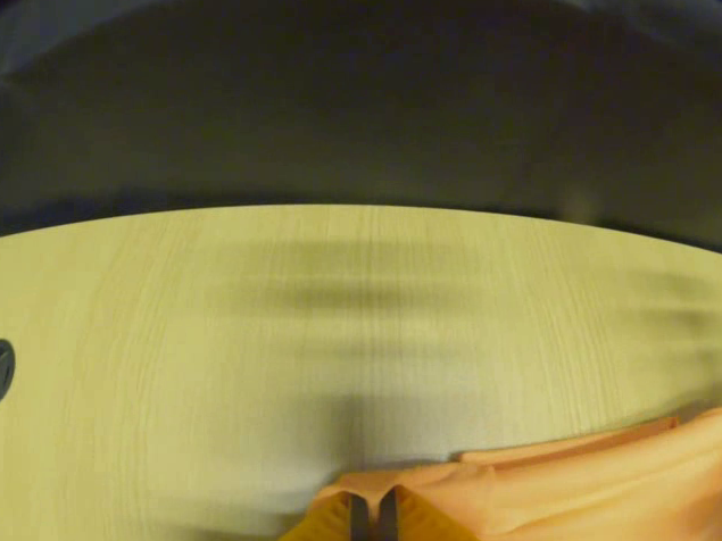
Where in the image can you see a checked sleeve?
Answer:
Not found
